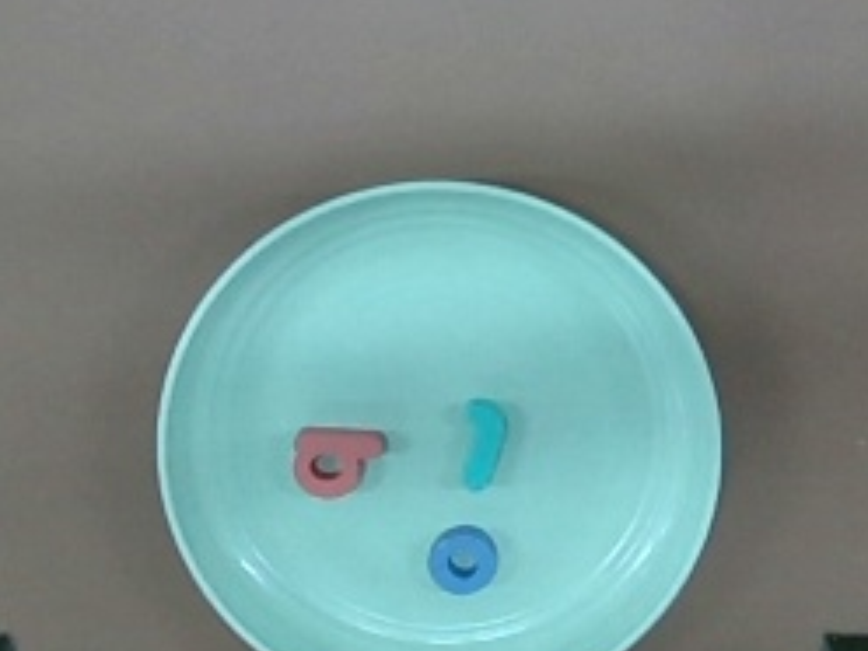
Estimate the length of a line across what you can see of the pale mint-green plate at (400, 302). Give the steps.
Real size ≈ 19.6 cm
Edges: (159, 448), (719, 448)
Apparent size = 719 - 159 = 560 px
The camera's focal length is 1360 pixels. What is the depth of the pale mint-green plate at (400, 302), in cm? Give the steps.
Depth = focal length * real size / apparent size = 1360 * 19.6 / 560 = 47.6 cm
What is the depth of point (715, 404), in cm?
47.1
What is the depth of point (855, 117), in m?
0.480
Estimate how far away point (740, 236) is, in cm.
48.7
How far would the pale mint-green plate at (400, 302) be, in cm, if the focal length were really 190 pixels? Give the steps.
Depth = focal length * real size / apparent size = 190 * 19.6 / 560 = 6.7 cm
